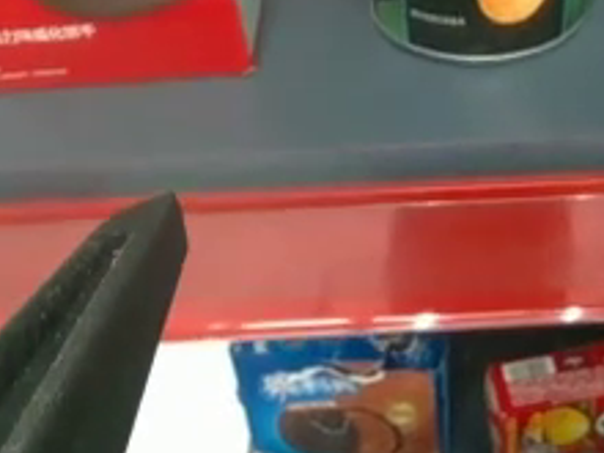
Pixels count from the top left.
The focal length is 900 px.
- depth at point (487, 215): 8.7 in
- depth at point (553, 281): 8.8 in
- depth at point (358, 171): 9.1 in
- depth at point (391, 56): 10.0 in
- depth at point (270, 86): 9.9 in
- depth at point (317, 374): 21.4 in
